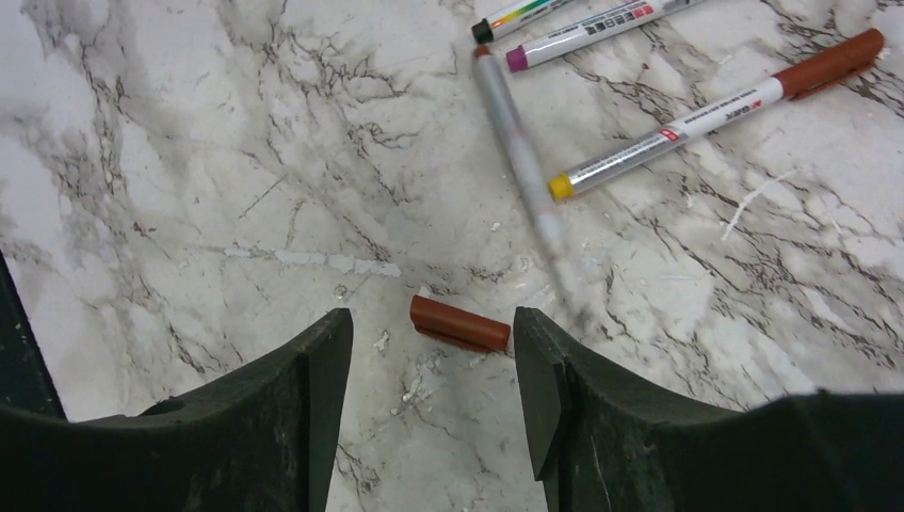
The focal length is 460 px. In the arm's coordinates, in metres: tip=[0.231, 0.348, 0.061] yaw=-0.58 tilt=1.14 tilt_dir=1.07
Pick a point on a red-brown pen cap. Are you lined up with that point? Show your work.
Red-brown pen cap: pixel (849, 58)
Spot straight below the gripper: (454, 328)
Error right in the picture ≈ 0.160 m
Error up in the picture ≈ 0.100 m
Picture right, in the arm's axes = (cos(yaw), sin(yaw)) = (cos(-0.58), sin(-0.58)) = (0.836, -0.548)
Picture up, in the arm's axes = (-sin(yaw), cos(yaw)) = (0.548, 0.836)
Move = error right * picture right + error up * picture up = 0.160 * (0.836, -0.548) + 0.100 * (0.548, 0.836) = (0.189, -0.004) m
Goal = tip + move = (0.231, 0.348) + (0.189, -0.004) = (0.420, 0.344) m
Length of the move = sqrt(0.189^2 + (-0.004)^2) = 0.189 m
Lined up (within 0.02 m)? 0.189 >= 0.02, so no
